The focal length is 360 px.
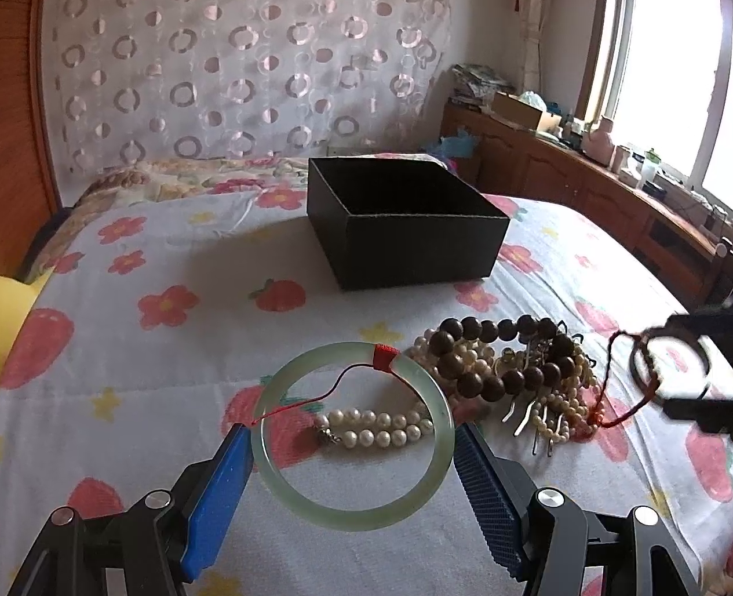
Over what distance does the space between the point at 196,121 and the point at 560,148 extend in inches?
73.28

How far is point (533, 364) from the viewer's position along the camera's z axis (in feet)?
0.618

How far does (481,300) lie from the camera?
0.843ft

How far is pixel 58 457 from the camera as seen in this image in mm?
115

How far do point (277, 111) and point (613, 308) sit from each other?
198.5 centimetres

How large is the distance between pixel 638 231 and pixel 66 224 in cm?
192.0

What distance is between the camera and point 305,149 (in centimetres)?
199.0

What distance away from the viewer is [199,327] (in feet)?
0.657

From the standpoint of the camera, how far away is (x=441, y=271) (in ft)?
0.842

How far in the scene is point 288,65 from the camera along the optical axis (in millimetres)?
1632

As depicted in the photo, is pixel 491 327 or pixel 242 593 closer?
pixel 242 593

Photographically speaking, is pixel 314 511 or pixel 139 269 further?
pixel 139 269

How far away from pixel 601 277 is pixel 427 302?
0.231m

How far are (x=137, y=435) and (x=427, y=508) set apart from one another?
14.2 centimetres

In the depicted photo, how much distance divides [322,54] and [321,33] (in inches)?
5.35

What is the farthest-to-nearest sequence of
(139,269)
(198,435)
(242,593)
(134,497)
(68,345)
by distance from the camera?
(139,269)
(68,345)
(198,435)
(134,497)
(242,593)

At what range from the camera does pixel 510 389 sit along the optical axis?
0.572 feet

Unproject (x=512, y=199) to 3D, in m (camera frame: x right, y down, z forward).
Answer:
(0.206, -0.143, 0.463)

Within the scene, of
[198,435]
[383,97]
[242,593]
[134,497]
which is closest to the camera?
[242,593]

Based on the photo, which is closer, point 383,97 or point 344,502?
point 344,502

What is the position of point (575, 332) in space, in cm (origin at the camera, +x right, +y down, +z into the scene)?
(16.5, 2.3, 24.5)

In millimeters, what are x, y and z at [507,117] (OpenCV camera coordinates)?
(763, -999, 1660)

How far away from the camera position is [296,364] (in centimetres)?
13.9
